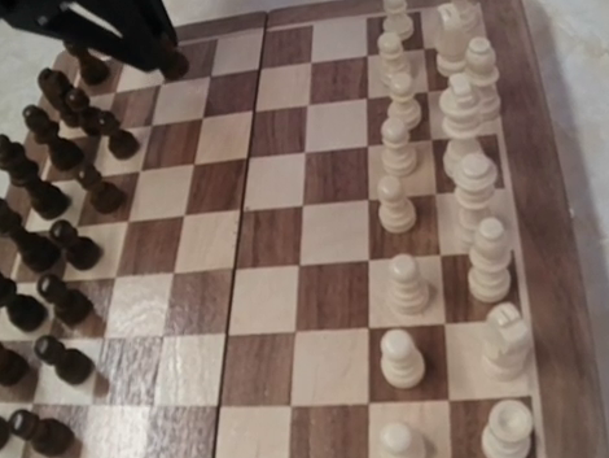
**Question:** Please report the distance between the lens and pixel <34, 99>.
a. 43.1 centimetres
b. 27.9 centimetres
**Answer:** a

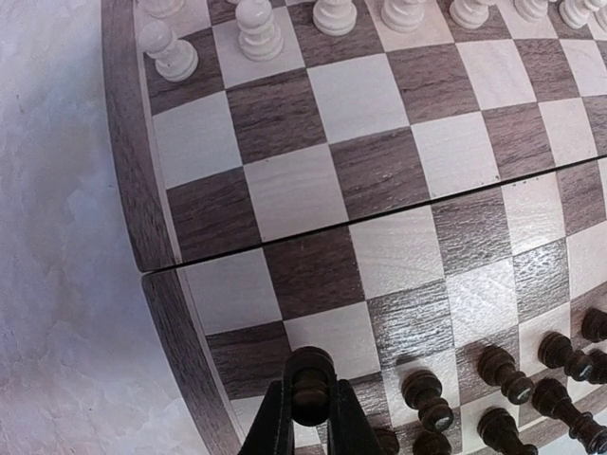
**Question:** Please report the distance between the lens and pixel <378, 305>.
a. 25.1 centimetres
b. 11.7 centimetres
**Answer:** b

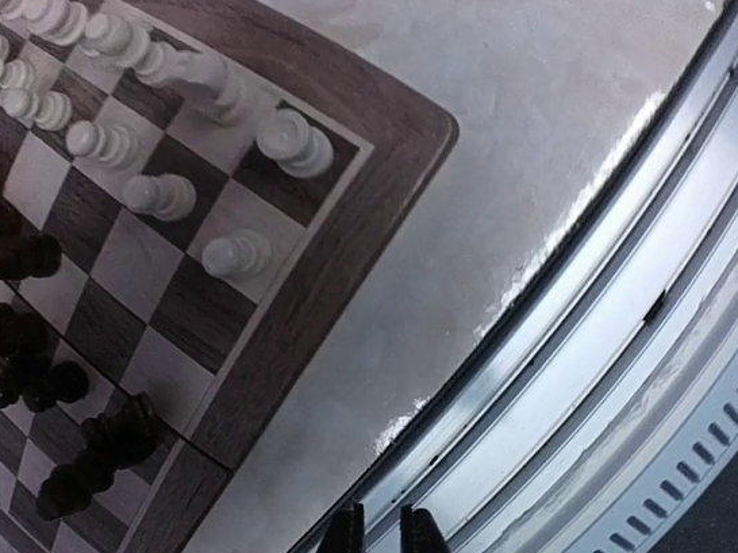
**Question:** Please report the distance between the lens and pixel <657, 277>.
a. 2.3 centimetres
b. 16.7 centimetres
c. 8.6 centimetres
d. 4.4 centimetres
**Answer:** b

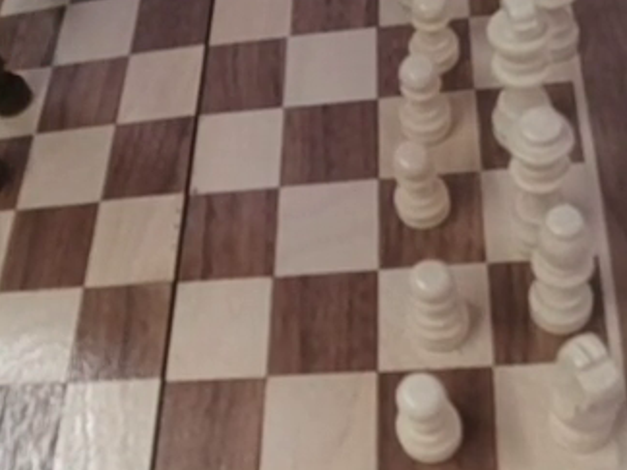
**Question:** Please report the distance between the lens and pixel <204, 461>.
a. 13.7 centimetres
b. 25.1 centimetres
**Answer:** b

